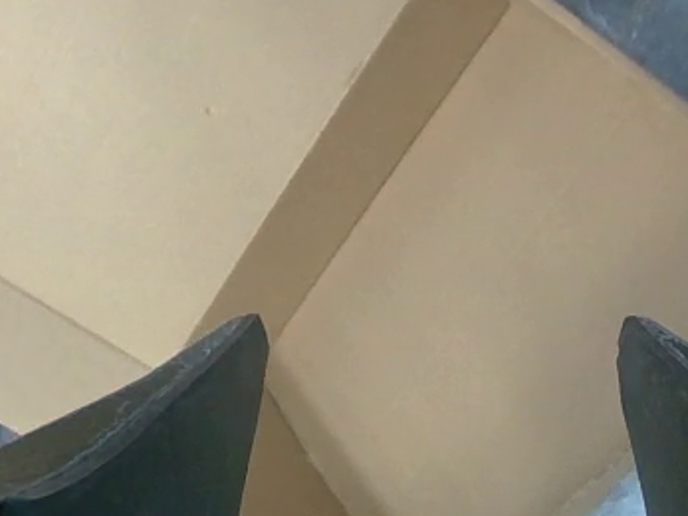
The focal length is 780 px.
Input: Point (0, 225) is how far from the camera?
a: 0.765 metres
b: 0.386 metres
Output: b
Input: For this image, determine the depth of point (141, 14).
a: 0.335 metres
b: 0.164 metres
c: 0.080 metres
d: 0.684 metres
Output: a
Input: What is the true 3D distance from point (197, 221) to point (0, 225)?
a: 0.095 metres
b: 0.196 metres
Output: a
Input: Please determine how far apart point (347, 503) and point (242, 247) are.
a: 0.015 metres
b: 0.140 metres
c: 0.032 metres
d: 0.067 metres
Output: b
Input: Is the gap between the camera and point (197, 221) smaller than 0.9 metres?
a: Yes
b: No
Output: a
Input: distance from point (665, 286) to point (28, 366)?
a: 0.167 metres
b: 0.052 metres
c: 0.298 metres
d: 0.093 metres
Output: c
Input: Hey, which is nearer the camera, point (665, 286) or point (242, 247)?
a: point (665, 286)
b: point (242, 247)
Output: a
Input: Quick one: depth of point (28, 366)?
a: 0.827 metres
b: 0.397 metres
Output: b
